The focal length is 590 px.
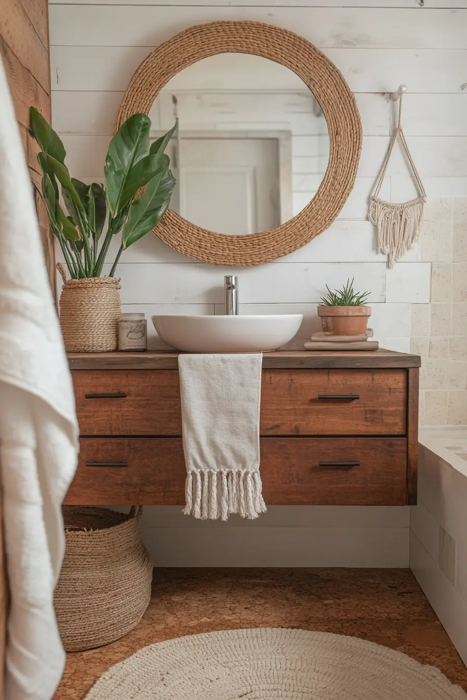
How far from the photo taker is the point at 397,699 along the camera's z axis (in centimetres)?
129

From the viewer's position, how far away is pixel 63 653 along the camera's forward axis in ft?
2.48

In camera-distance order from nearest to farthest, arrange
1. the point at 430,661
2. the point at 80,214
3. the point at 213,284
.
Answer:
the point at 430,661 < the point at 80,214 < the point at 213,284

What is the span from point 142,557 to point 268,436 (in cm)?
53

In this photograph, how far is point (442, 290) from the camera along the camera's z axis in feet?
6.59

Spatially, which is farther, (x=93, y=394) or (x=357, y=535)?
(x=357, y=535)

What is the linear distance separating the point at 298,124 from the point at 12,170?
1477mm

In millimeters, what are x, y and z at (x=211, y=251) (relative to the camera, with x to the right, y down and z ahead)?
(-74, -328, 1951)

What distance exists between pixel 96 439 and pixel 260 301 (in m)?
0.76

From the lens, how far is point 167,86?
192 centimetres

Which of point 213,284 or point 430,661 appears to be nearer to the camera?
point 430,661

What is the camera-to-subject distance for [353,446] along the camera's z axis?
1553 millimetres

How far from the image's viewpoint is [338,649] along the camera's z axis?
58.7 inches

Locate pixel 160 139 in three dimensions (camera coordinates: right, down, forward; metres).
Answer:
(-0.22, -0.63, 1.75)

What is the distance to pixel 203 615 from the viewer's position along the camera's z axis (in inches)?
66.7

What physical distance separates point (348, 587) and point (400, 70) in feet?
5.58

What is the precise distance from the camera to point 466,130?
1971 mm

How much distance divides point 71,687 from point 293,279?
1.34m

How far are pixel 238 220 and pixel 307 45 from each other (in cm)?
60

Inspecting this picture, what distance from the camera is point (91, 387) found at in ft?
5.11

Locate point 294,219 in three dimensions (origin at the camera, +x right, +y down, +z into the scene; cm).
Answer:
(20, -43, 194)

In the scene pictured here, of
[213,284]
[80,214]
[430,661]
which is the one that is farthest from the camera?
[213,284]

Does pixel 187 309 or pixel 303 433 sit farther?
pixel 187 309
